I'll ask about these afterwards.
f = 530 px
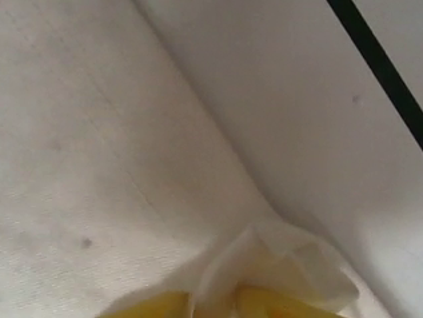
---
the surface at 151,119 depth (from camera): 110 millimetres
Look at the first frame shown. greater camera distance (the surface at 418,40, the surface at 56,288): the surface at 56,288
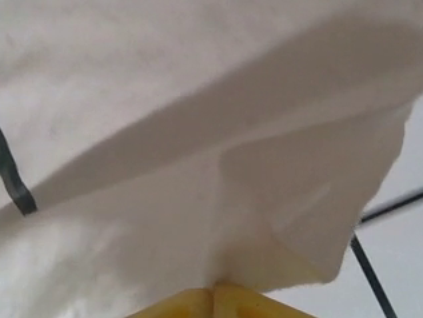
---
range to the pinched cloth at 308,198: 211 millimetres
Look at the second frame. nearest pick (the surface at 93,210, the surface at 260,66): the surface at 260,66
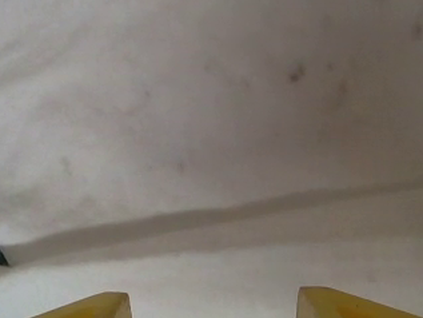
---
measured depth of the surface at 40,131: 163 millimetres
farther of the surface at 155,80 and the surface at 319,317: the surface at 155,80
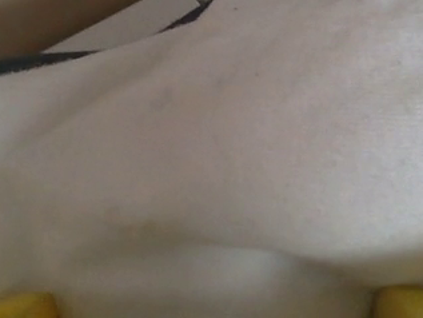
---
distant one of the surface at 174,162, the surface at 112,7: the surface at 112,7
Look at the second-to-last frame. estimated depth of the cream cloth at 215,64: 140 millimetres
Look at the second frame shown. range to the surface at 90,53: 245 millimetres
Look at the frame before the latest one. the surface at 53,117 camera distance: 160 millimetres
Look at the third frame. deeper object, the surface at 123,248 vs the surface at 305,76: the surface at 123,248
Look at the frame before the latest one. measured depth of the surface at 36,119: 163 millimetres
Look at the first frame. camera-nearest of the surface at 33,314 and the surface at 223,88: the surface at 223,88
